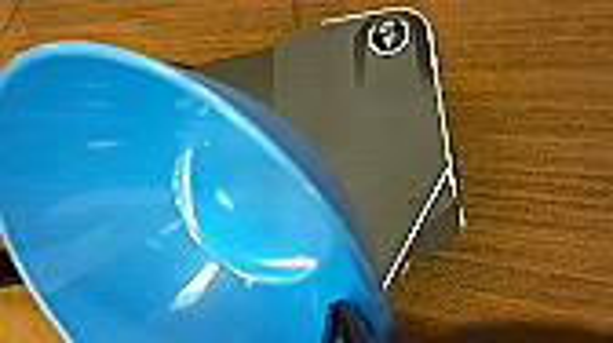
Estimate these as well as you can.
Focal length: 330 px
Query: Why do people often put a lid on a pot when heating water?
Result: A lid keeps the heat in, so the water boils sooner.
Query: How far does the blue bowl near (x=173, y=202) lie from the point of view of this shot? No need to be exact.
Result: ~0.18 metres
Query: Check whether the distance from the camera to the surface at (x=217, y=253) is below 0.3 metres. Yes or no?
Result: yes
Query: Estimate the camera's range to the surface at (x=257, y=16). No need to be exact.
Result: ~0.70 metres
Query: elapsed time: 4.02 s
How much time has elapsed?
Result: The elapsed time is 4.02 s.
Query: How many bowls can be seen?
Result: There is one bowl.
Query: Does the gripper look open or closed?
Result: Hard to tell; mostly hidden
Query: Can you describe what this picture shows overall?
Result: A shiny blue bowl is tilted on its side in the foreground, with a dark gripper part at its rim. Behind it, a flat grey object with white edging and a round emblem lies on a brown wood-grain surface.
